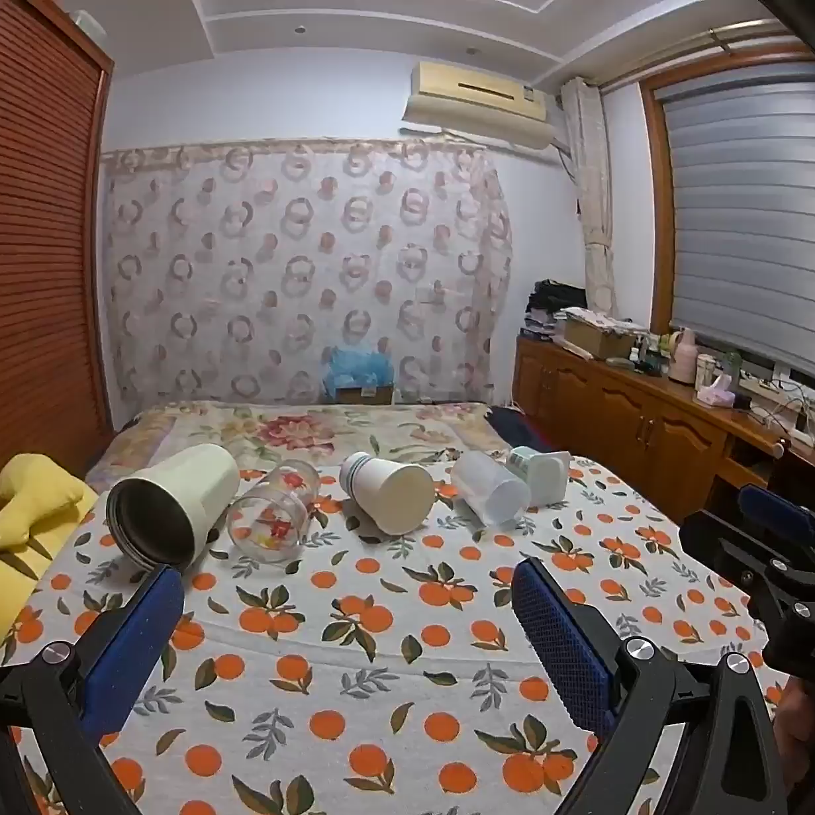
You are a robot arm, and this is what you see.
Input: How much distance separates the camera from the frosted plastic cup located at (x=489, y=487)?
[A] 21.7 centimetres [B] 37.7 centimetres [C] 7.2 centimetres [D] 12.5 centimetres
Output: [B] 37.7 centimetres
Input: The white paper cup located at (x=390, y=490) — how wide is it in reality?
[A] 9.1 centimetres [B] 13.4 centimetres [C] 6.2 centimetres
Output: [C] 6.2 centimetres
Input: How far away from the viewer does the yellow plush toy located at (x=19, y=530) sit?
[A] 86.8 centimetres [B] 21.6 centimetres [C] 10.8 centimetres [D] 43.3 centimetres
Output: [D] 43.3 centimetres
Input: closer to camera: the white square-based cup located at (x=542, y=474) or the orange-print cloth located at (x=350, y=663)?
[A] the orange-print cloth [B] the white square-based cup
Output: [A] the orange-print cloth
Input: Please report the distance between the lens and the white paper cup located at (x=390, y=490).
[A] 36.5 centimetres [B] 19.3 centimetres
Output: [A] 36.5 centimetres
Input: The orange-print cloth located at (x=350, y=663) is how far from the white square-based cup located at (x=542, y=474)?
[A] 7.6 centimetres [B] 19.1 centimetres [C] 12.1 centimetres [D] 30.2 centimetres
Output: [D] 30.2 centimetres
